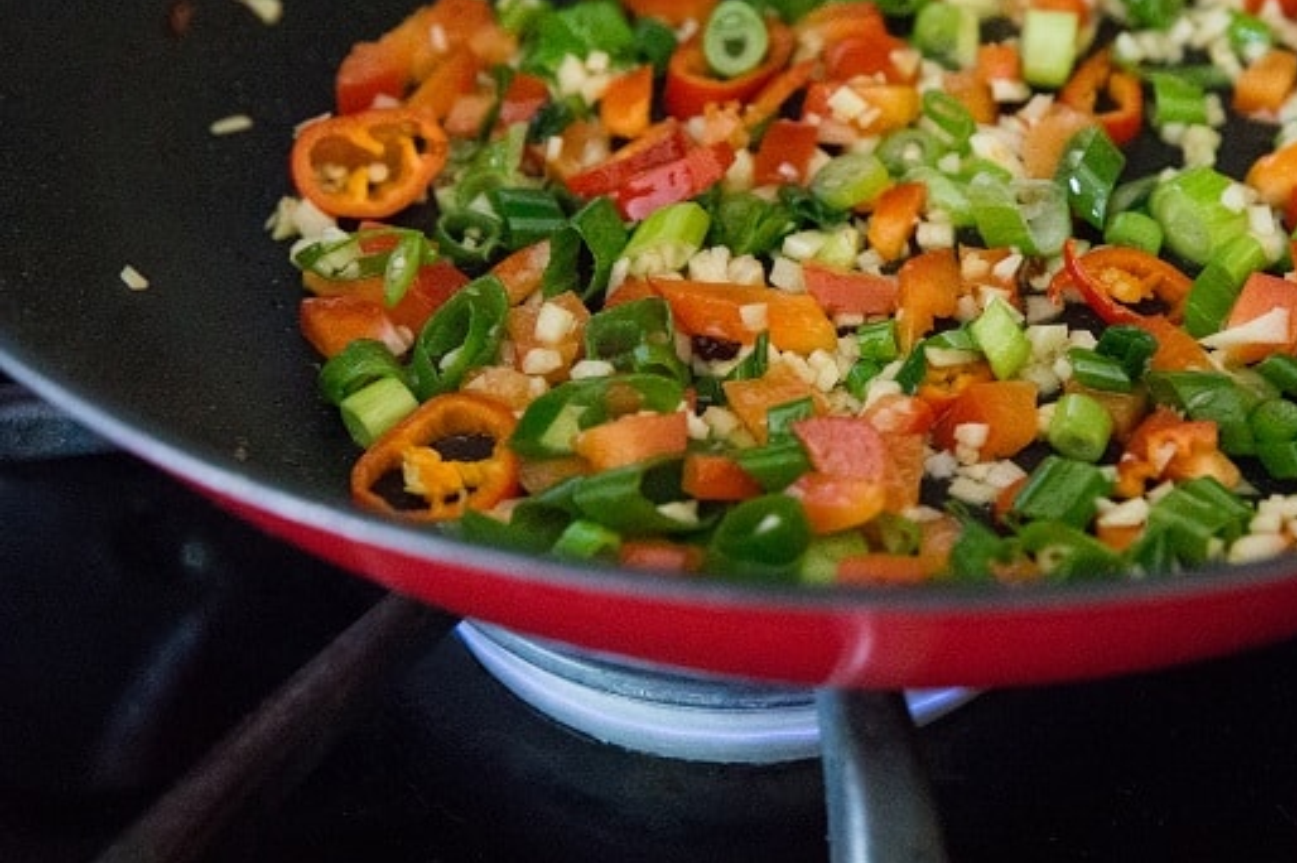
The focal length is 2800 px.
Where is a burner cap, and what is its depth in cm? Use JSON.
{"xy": [667, 702], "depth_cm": 39.4}
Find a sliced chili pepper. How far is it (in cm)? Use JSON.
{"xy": [440, 460], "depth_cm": 41.4}
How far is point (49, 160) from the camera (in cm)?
44.0
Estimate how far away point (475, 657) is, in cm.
41.1
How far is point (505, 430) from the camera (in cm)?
42.1
